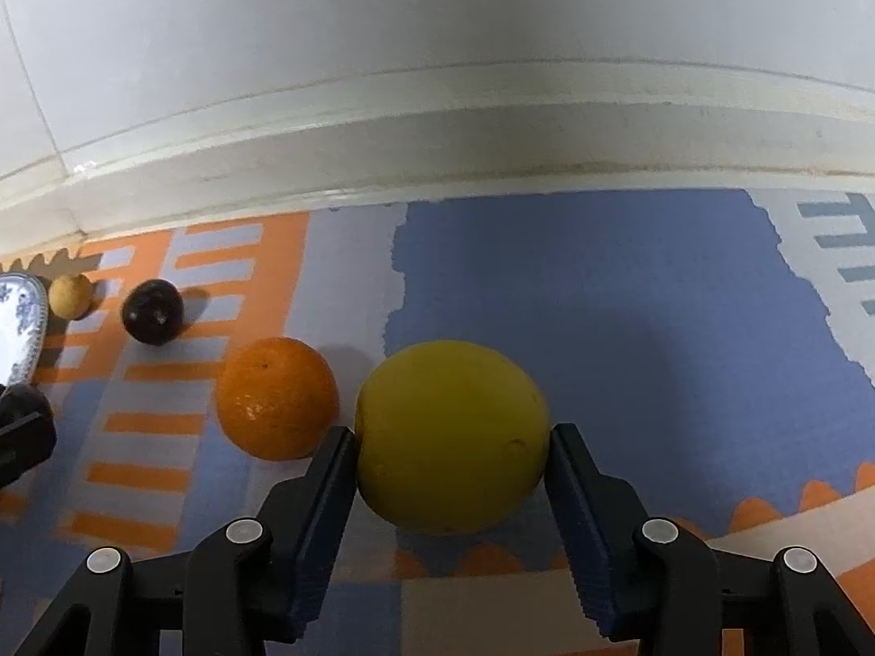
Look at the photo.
Input: Switching this landscape shot to portrait by rotating it 90 degrees to the left, is the orange located at (277,408) above or below the large yellow fruit located at (451,433)?
1: below
2: above
Output: 1
Input: Which way, left or right in the image, would the large yellow fruit located at (451,433) be shoved if the orange located at (277,408) were pushed straight into it?
1: left
2: right
Output: 2
